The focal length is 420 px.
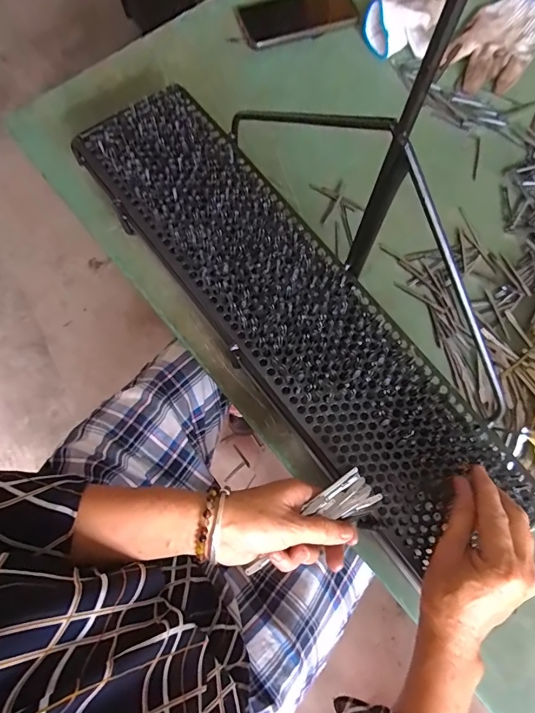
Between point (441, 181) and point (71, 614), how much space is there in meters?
0.620

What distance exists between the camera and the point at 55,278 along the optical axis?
4.099 ft

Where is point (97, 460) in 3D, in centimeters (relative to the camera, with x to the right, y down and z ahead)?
(-19.6, 12.2, 47.9)

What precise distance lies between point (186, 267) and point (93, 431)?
0.749ft

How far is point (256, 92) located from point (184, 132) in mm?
227

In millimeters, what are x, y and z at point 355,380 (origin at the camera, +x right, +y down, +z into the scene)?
(84, 25, 399)

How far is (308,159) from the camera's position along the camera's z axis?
1.873ft

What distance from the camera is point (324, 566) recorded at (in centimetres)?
46.2

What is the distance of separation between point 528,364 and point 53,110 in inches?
27.16

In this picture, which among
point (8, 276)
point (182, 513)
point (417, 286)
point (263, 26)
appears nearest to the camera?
point (182, 513)

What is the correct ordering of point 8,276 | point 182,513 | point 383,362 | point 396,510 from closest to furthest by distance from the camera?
point 182,513 → point 396,510 → point 383,362 → point 8,276

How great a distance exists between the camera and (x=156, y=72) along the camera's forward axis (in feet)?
2.074

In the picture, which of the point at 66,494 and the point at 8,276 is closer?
the point at 66,494

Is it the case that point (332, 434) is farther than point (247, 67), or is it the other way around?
point (247, 67)

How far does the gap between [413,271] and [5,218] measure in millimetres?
1271

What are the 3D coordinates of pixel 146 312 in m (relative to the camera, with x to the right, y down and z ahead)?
(-0.326, -0.113, 1.166)

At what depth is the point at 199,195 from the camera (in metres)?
0.467

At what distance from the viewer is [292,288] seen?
16.83 inches

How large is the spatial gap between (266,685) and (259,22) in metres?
0.828

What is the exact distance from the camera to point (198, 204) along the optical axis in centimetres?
46.2

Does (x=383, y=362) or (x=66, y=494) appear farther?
(x=383, y=362)

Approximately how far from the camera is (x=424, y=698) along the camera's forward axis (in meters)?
0.265

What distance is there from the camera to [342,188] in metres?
0.568
